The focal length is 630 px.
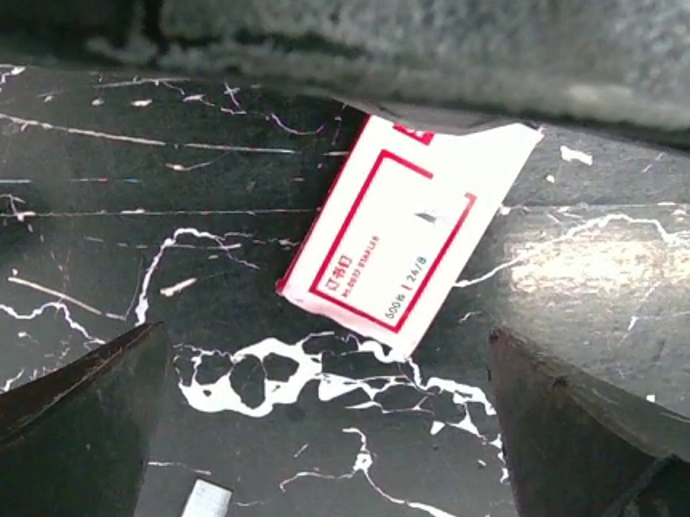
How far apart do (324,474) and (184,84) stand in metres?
0.123

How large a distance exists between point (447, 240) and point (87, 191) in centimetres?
9.9

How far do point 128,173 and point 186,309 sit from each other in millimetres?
42

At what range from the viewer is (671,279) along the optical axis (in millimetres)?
171

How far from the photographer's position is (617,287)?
0.172 meters

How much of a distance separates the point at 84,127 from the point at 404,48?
0.152 meters

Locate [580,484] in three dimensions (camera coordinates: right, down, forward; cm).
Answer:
(3.6, 3.4, 9.5)

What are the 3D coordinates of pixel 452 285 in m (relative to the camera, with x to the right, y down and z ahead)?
(0.028, 0.007, 0.163)

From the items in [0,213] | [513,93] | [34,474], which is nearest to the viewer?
[513,93]

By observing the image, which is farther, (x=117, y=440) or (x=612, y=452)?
(x=117, y=440)

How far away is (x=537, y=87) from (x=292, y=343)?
152 millimetres

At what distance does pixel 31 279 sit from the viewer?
0.592ft

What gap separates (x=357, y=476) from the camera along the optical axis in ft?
0.640

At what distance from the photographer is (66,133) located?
167mm

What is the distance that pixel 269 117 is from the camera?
163 millimetres

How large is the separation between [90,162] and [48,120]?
0.050 ft

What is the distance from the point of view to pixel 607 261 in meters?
0.170

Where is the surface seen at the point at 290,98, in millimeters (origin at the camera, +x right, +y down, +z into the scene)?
(-14, -41, 161)

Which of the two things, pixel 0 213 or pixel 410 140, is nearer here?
pixel 410 140

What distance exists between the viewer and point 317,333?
181 millimetres

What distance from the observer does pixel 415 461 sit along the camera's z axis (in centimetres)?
19.2

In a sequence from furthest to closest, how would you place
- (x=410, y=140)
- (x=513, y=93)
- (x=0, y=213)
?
(x=0, y=213) > (x=410, y=140) > (x=513, y=93)
